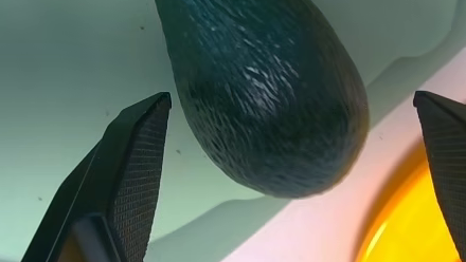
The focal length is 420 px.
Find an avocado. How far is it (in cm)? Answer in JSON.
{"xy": [272, 92], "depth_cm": 12.1}
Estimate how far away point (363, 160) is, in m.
0.196
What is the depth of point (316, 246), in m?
0.205
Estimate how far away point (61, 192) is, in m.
0.085
